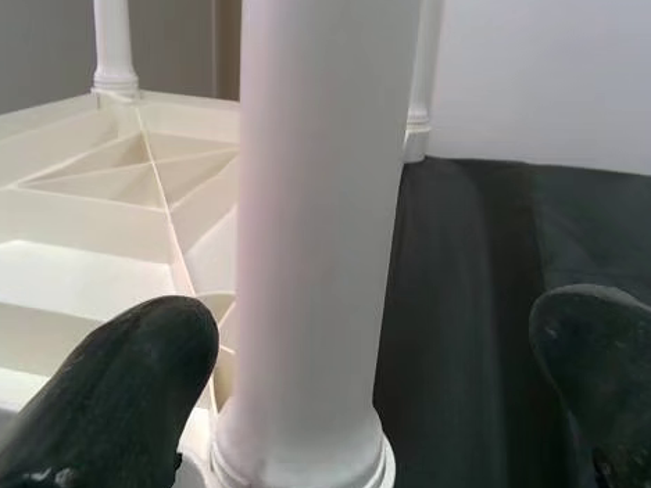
Distance of the spot at pixel <451, 388> from camera < 50 cm? (Y/N) Answer: Y
Straight-line distance, the spot at pixel <14, 393> to the spot at pixel <426, 259> (cm)? A rough figure will do. Answer: 24 cm
Which is the closer of the two, the spot at pixel <64, 124> or the spot at pixel <426, 259>? Answer: the spot at pixel <426, 259>
Estimate how far from the lens the spot at pixel <14, 393> is. [cm] A rough figure will do. Answer: 16 cm
